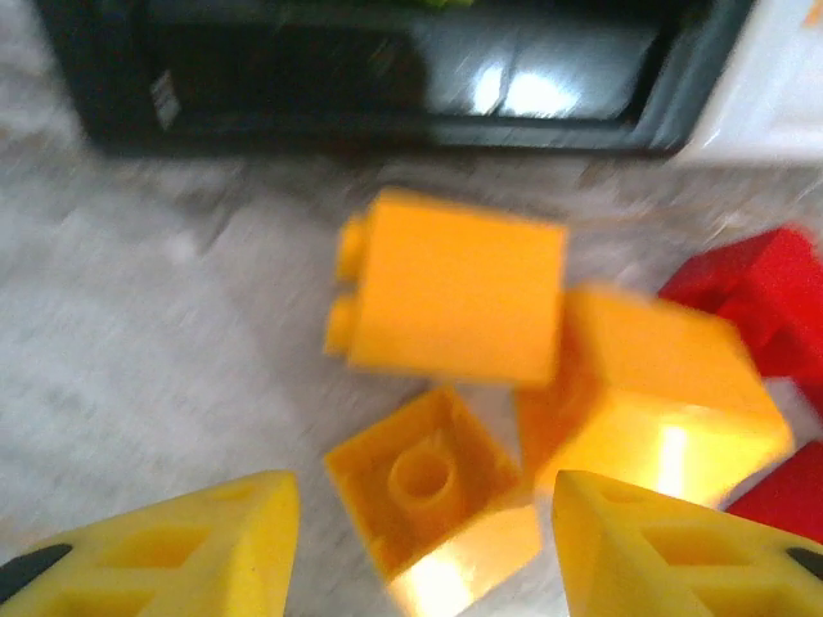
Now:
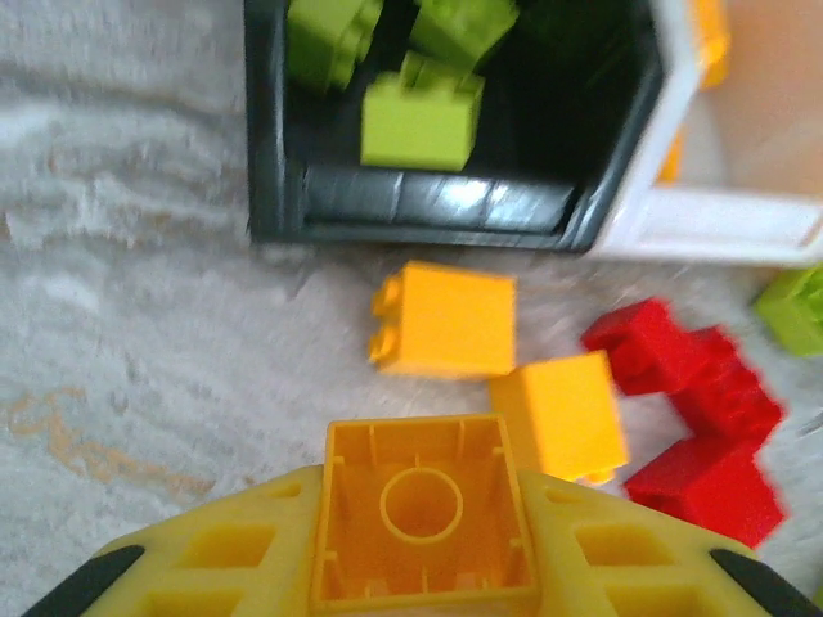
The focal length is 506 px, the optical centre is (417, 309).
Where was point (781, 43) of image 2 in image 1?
out of view
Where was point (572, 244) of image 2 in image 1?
[653, 141]
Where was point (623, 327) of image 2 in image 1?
[731, 273]
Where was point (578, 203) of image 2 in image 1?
[664, 65]
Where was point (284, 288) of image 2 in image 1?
[194, 236]
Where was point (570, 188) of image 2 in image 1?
[650, 36]
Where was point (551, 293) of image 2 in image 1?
[611, 227]
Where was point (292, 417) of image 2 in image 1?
[210, 433]
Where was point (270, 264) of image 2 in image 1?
[170, 199]
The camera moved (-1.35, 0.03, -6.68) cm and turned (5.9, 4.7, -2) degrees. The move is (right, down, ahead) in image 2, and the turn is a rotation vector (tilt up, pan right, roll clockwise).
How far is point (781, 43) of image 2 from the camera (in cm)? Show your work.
Same point in image 1: out of view, so can't triangulate
Depth by eye ~ 22.9 cm
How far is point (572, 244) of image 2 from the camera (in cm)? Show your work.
Same point in image 1: (653, 141)
Lens distortion: small
With the camera's turn undone = (653, 141) rotated by (-5.9, -4.7, 2) degrees = (603, 209)
Shift in y = 209 - 244 = -35 px
Pixels from centre = 209 - 309 = -100 px
Depth = (focal length * move down - pixels from centre * move ahead) / shift = (506 * 0.03 - (-100) * (-6.68)) / (-35) = (15.18 - 668) / (-35) = -652.82 / (-35) = 18.7 cm
